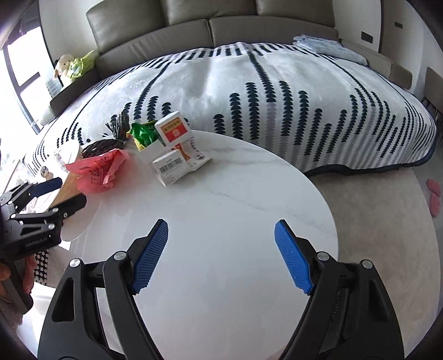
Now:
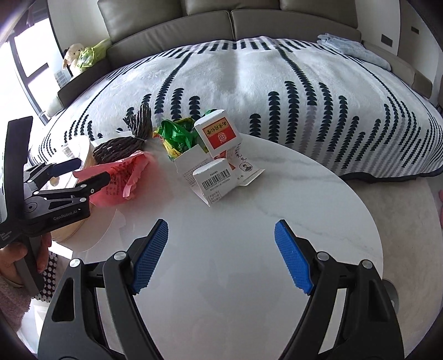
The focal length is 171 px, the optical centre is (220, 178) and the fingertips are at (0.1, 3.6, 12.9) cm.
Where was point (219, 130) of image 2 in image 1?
[173, 127]
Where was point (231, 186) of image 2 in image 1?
[183, 171]
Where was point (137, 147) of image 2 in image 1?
[117, 147]
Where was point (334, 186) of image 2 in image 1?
[279, 169]
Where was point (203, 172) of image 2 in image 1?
[160, 160]
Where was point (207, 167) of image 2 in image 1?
[164, 156]
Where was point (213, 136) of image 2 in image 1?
[169, 133]
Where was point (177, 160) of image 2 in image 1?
[142, 153]
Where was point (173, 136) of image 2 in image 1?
[140, 134]
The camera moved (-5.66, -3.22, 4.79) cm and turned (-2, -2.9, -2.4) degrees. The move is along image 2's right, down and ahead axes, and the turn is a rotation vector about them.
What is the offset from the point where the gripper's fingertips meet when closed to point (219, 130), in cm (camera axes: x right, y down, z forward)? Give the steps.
Match in image 1: (173, 127)
Lens distortion: too large to triangulate
Depth by eye ≈ 21.1 cm
Right of the camera ≈ -0.2 cm
Down from the camera ≈ -6.1 cm
From the fingertips = (right, down, depth) - fingertips = (-0.2, -6.1, 21.1) - (0.1, 3.6, 12.9) = (-0.3, -9.7, 8.2) cm
Is that point where the fingertips would close? no
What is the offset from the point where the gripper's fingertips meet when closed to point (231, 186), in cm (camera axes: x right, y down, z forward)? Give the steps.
Match in image 1: (183, 171)
Lens distortion: small
Corrected for the turn = (183, 171) rotated by (2, 2.9, 2.4) degrees = (192, 164)
Shift in x = 192 - 231 = -39 px
Pixels from centre = 192 - 220 = -28 px
Depth = (focal length * move right - pixels from centre * move ahead) / shift = (171 * (-5.66) - (-28) * 4.79) / (-39) = (-967.86 - (-134.12)) / (-39) = -833.74 / (-39) = 21.4 cm
Right of the camera = (x - centre x) * depth / focal length = (231 - 220) * 21.4 / 171 = 1.4 cm
Down from the camera = (y - centre y) * depth / focal length = (186 - 178) * 21.4 / 171 = 1.0 cm
From the fingertips = (right, down, depth) - fingertips = (1.4, 1.0, 21.4) - (0.1, 3.6, 12.9) = (1.3, -2.6, 8.5) cm
Is that point where the fingertips would close? no
